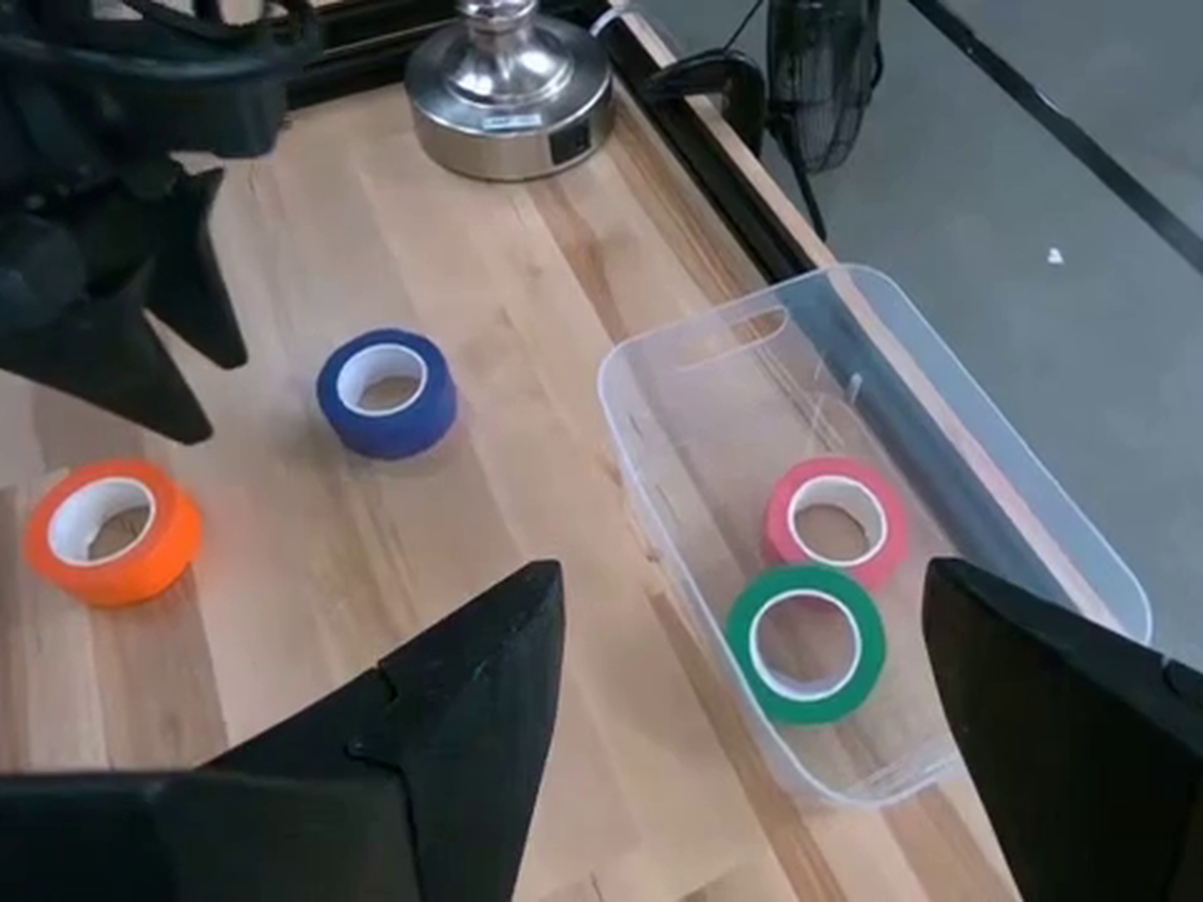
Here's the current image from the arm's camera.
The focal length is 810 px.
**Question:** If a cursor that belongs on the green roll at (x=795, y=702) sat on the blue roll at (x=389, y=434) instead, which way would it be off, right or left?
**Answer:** Left

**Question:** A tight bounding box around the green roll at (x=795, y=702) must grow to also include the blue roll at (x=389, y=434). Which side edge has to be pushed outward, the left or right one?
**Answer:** Left

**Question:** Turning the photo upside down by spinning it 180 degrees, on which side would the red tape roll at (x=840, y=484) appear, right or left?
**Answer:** Left

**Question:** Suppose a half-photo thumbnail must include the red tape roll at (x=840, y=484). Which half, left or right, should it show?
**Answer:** Right

